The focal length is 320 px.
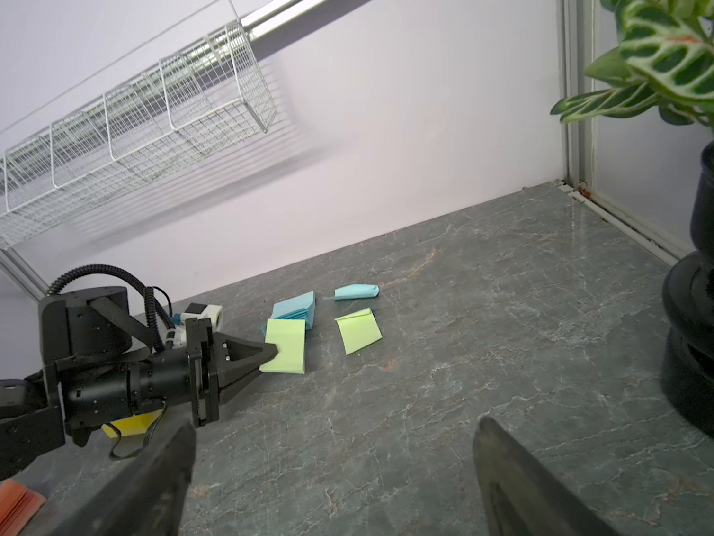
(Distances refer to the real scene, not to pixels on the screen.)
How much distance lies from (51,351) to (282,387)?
9.52 inches

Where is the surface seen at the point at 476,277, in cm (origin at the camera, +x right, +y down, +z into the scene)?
(16.3, 1.1, 45.6)

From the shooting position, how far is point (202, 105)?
0.53m

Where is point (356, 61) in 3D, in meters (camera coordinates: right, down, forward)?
(-0.002, -0.307, 0.501)

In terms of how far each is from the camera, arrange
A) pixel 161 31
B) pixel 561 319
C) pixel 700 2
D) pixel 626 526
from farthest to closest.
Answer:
pixel 161 31
pixel 561 319
pixel 626 526
pixel 700 2

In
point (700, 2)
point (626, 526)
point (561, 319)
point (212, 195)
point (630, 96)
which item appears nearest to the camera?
point (700, 2)

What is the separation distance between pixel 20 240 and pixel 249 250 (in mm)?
416

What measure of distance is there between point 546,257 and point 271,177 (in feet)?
1.52

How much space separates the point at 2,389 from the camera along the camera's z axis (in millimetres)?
239

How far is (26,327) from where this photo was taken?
70.1 centimetres

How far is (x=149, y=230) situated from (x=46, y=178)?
20.9 centimetres

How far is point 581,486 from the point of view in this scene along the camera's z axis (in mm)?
250

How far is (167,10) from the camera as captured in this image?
0.45 m

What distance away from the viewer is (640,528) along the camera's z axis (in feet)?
0.74

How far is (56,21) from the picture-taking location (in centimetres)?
45.5

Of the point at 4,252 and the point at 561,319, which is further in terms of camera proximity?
the point at 4,252

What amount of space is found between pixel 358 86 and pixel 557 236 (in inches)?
14.44

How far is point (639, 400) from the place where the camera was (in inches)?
11.09

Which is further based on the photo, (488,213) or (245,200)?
(245,200)

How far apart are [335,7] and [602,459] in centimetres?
58.3

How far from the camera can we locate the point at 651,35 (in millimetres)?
150

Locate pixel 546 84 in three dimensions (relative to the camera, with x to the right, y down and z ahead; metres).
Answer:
(0.288, -0.263, 0.507)

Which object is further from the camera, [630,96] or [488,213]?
[488,213]
